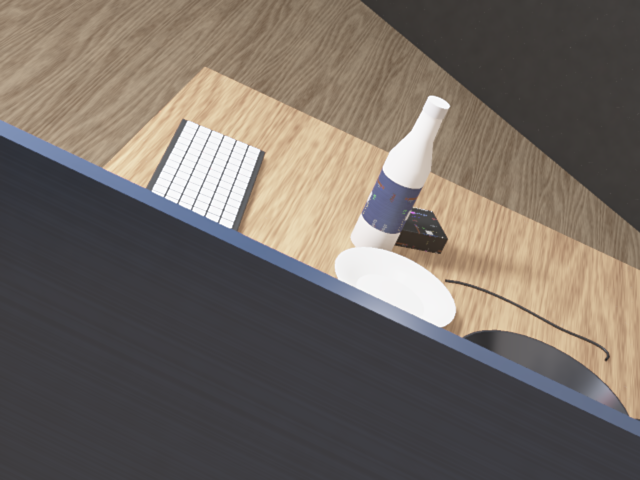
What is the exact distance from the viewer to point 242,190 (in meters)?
1.687

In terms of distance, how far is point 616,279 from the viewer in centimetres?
193.9

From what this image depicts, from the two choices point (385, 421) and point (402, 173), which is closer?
point (385, 421)

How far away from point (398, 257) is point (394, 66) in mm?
2904

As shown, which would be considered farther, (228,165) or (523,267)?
(523,267)

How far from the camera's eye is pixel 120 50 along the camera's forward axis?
375.6 centimetres

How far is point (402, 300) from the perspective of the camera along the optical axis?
1.632m

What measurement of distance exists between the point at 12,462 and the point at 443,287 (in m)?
0.767

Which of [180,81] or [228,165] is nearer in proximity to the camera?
[228,165]

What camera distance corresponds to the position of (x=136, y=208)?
904 millimetres

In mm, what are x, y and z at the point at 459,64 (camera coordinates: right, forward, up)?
(515, 4621, 648)

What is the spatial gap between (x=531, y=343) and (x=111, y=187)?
0.825 metres

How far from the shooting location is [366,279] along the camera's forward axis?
1.642 m

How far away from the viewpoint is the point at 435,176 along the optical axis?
6.570 ft

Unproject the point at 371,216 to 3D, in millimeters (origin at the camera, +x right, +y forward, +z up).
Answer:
(69, 1688, 32)

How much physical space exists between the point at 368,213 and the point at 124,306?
0.783 m

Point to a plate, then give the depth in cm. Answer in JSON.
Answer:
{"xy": [397, 283], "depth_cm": 166.4}

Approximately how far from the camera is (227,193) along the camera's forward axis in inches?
65.55
